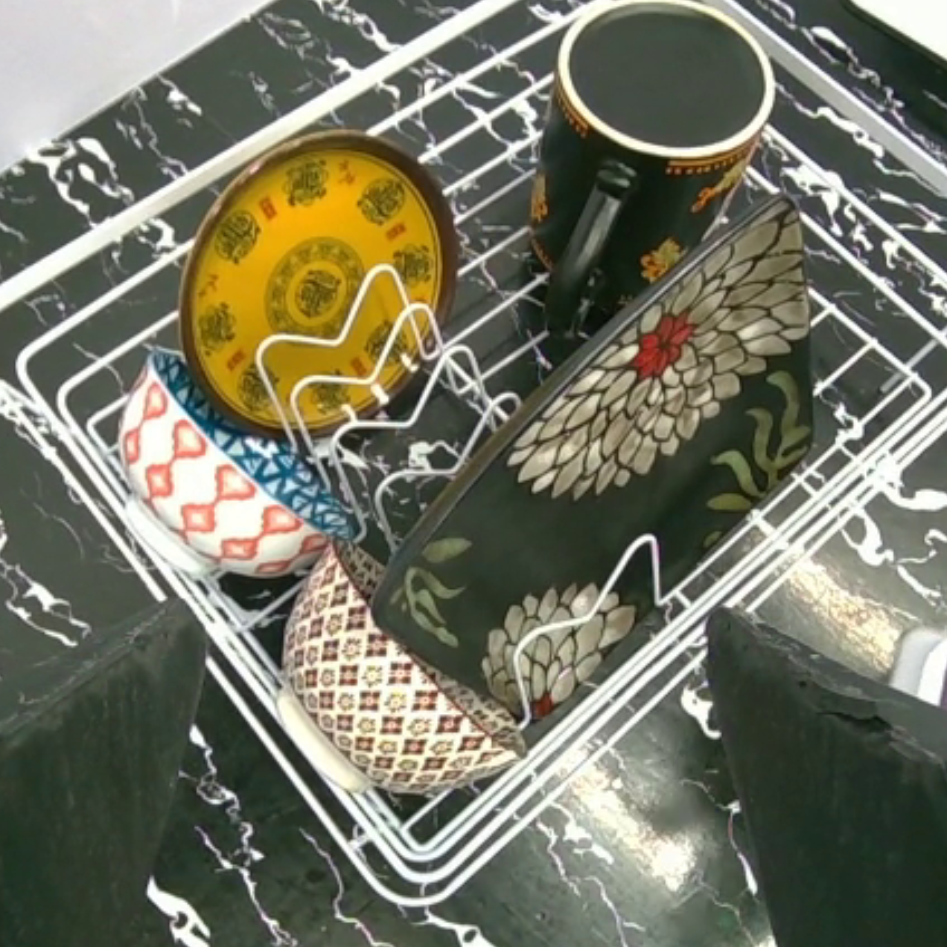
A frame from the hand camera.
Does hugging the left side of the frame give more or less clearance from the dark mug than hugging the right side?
more
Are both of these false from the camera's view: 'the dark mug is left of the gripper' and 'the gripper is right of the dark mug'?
yes
